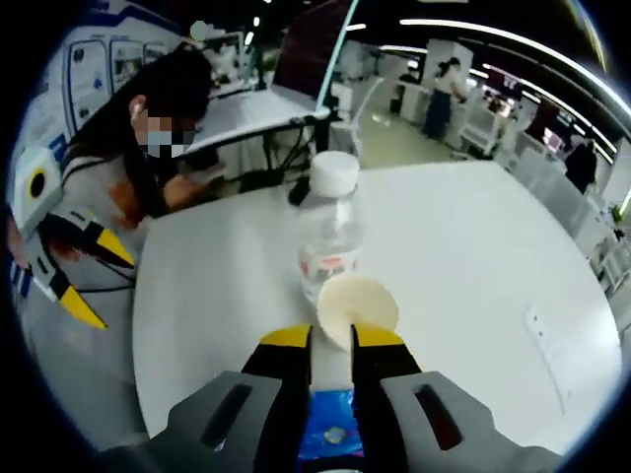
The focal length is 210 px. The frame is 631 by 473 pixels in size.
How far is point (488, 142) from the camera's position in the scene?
1.827 metres

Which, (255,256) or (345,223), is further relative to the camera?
(255,256)

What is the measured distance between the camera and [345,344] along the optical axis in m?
0.139

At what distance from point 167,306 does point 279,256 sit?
0.607 feet

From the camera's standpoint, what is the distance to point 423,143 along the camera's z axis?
2.726 meters

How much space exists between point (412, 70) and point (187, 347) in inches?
180.16

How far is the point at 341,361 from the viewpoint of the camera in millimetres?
193

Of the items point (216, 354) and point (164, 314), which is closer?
point (216, 354)

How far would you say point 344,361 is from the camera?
0.635ft

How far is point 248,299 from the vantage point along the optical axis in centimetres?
24.0

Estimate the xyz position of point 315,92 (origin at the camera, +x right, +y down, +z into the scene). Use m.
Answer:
(-0.016, -0.230, 0.291)

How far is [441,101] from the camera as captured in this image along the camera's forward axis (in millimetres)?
2318

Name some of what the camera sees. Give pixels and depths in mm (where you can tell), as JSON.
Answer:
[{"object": "seated person", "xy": [149, 128]}, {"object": "cup", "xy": [358, 304], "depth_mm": 170}, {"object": "packet", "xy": [330, 418]}, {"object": "bottle", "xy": [328, 240], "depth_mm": 155}, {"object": "table", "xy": [474, 296], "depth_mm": 246}]

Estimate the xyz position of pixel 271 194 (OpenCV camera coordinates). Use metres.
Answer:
(-0.102, -0.069, 0.386)

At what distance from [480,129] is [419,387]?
2955 mm

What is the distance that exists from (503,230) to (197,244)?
62.0 centimetres

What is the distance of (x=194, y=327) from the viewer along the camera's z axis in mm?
202

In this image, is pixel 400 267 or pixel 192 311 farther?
pixel 400 267
